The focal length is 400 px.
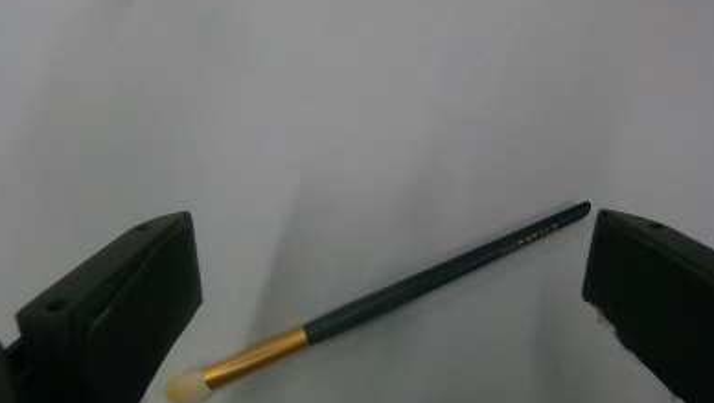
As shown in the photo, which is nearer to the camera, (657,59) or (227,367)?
(227,367)

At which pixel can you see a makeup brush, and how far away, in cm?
(394,295), 13.7 cm

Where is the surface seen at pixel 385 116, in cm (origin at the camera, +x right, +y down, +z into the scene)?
(1.1, -3.3, 15.4)

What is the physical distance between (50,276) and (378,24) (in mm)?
156

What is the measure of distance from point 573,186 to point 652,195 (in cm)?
3.0

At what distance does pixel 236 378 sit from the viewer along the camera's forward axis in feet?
0.436

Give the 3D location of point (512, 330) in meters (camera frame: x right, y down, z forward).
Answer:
(0.054, 0.045, 0.140)

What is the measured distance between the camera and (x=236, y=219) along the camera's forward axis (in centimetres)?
14.6

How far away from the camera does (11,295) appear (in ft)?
0.457

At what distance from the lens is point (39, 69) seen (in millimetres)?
155

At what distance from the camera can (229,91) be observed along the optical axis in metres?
0.155

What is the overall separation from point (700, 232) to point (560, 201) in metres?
0.052

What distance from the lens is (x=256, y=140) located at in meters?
0.151

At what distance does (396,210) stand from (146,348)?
0.098 meters

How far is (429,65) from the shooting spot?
0.519ft

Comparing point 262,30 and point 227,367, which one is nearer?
point 227,367

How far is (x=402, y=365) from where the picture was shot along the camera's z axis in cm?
13.7
